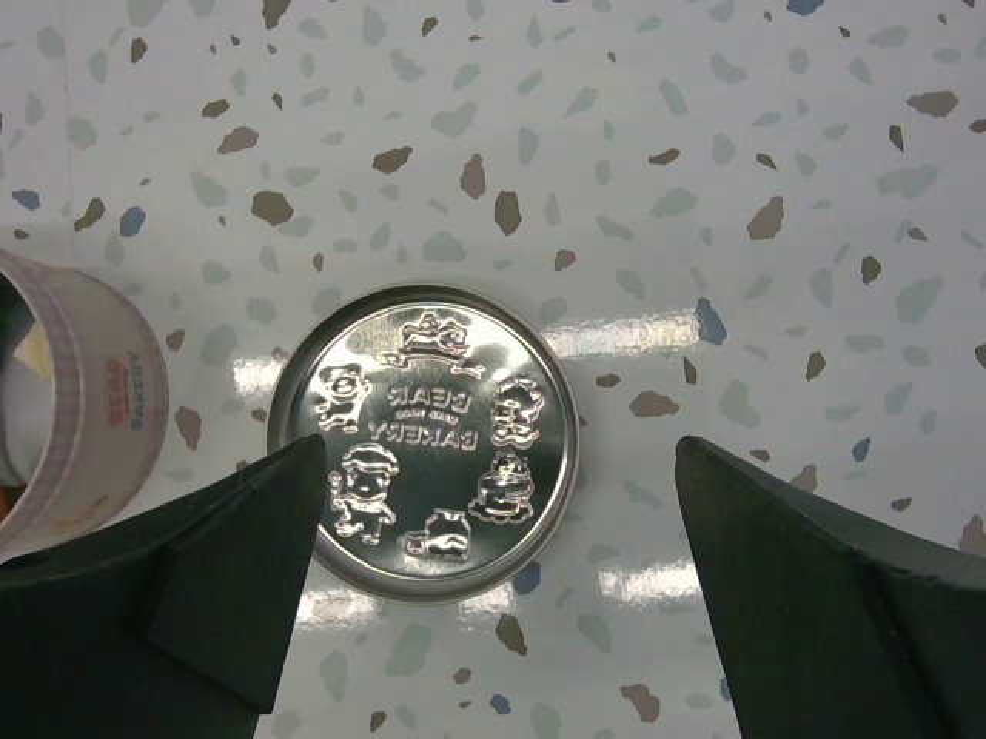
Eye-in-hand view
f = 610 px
What's the along-axis gap between the gripper tips and the embossed tin lid? I need it in cm. Roughly is fine. Just the number. -> 8
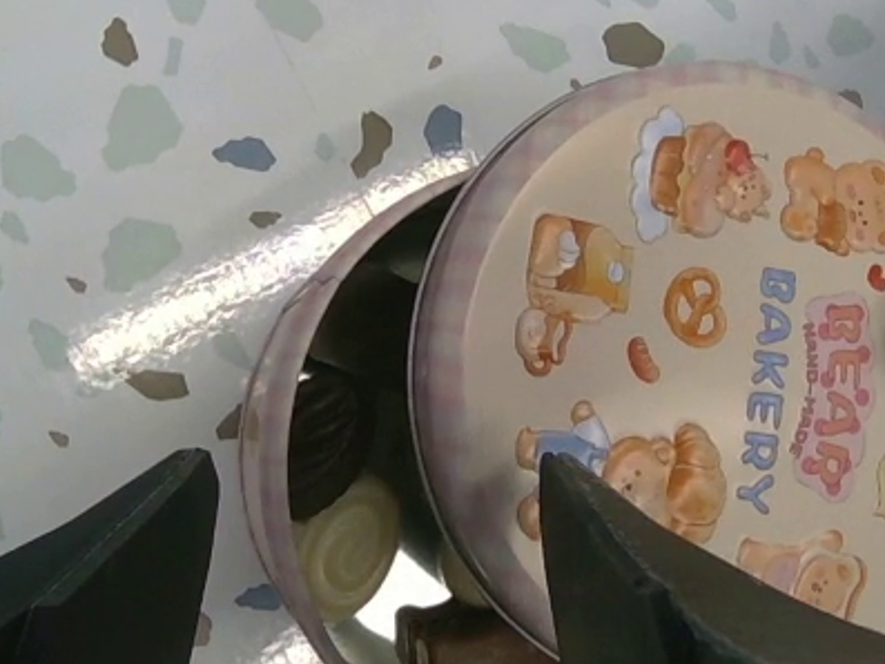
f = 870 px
What's the along-axis gap between the gripper tips and the lid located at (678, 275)? I need it in cm. Roughly is fine. Just the number. -> 4
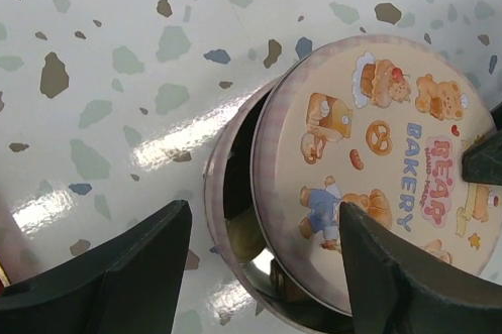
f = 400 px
What's the along-axis gap between the gripper tips and the lid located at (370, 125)? I need it in cm. Roughly is fine. Just the number. -> 4
